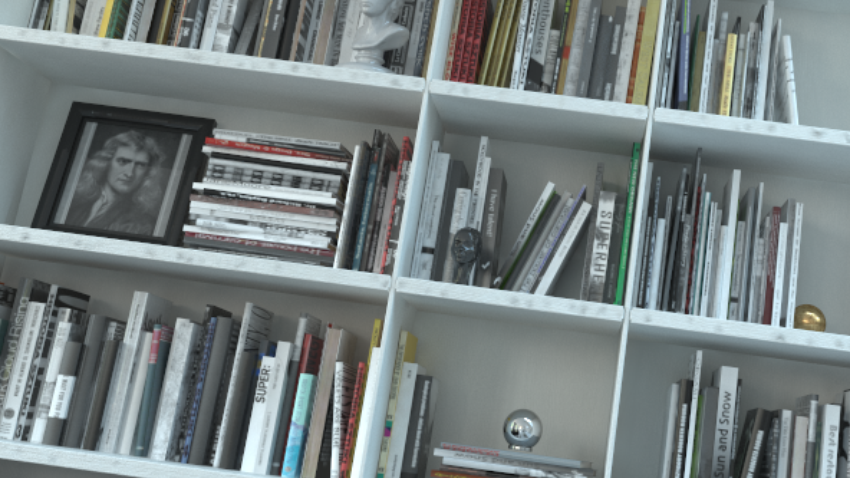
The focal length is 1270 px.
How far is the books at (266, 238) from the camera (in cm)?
248.0
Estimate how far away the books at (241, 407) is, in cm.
238.7
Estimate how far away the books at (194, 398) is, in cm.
241.1
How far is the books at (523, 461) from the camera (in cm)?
231.8
